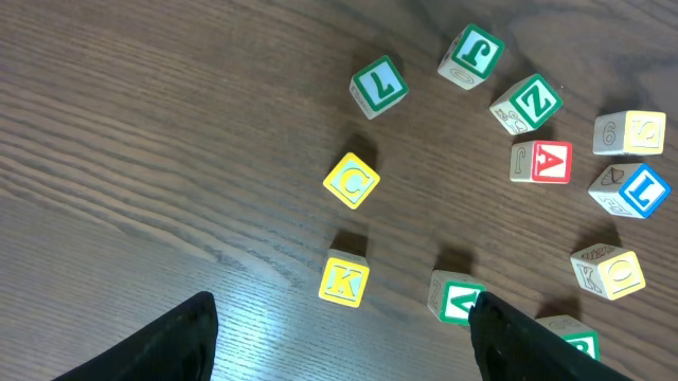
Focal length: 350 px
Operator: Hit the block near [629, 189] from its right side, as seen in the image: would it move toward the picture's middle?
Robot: yes
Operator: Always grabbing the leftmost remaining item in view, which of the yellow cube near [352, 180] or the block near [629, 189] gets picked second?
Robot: the block
